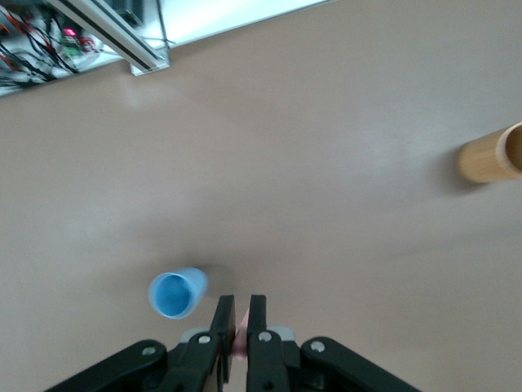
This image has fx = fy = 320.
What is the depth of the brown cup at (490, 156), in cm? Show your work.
Real span ≈ 7.5 cm
Opposite edges: (490, 134), (490, 181)
Apparent span = 181 - 134 = 47 px
Depth = focal length * real span / apparent span = 320 * 7.5 / 47 = 51.1 cm
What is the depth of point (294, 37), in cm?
61.4
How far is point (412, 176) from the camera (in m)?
0.584
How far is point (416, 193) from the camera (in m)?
0.583
